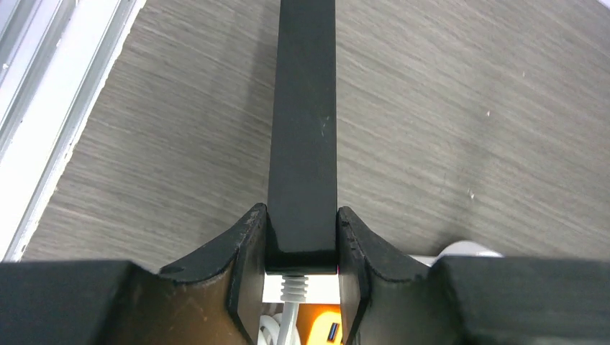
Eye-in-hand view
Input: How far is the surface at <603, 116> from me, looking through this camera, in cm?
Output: 29.8 cm
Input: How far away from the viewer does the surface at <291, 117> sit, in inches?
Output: 5.6 in
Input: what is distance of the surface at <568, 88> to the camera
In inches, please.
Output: 11.3 in
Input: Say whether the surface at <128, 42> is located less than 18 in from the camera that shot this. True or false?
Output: true
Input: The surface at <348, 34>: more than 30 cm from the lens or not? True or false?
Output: false
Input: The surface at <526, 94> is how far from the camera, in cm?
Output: 27.5 cm
